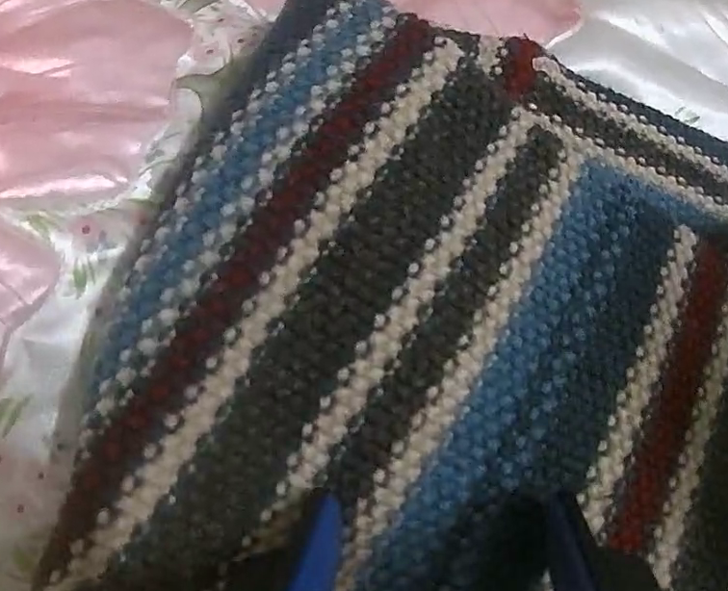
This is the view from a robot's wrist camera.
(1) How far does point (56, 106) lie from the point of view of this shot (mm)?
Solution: About 143 mm.
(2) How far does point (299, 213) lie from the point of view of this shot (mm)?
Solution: About 131 mm.
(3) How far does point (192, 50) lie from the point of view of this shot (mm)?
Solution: About 160 mm.
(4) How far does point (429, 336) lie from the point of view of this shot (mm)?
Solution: About 127 mm.
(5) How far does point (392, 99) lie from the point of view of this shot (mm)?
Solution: About 147 mm.
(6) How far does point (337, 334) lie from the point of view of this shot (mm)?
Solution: About 123 mm.
